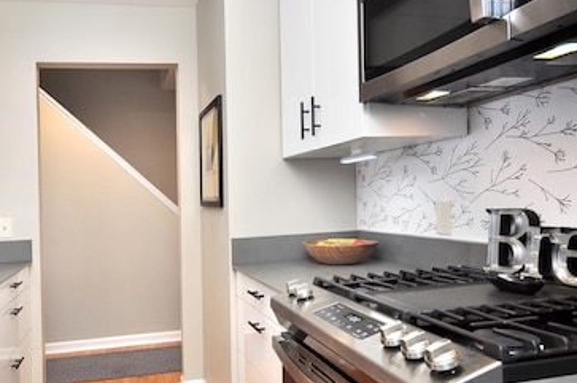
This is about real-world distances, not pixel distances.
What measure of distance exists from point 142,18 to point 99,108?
1840 mm

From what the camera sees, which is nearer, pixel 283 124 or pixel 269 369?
pixel 269 369

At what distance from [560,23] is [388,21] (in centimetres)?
55

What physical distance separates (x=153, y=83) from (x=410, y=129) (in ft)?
11.0

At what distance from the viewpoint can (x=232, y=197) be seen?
217cm

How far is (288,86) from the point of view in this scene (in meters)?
2.14

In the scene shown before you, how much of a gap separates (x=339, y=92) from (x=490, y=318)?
3.02 feet

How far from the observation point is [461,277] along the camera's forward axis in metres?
1.52

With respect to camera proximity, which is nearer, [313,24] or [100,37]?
[313,24]

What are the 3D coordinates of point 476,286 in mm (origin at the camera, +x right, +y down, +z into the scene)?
(500, 259, 1404)

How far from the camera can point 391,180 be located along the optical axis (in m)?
2.15

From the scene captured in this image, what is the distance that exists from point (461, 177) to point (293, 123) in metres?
0.71

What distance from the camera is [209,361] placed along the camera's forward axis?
2.67m

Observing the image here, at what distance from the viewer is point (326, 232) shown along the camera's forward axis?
92.6 inches

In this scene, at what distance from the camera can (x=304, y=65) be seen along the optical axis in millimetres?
1962

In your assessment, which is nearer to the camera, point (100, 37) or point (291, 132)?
point (291, 132)

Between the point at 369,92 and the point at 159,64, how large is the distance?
1.72 metres

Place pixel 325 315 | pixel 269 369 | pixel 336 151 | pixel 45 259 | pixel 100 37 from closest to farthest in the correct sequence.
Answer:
pixel 325 315 < pixel 269 369 < pixel 336 151 < pixel 100 37 < pixel 45 259

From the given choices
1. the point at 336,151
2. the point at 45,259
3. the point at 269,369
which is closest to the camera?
the point at 269,369

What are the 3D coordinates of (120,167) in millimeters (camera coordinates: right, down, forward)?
(-1309, -186, 3617)

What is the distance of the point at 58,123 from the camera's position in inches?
134

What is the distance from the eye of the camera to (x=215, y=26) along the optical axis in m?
2.37

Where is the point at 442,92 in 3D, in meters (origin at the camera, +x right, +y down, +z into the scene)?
(0.43, -0.28, 1.44)
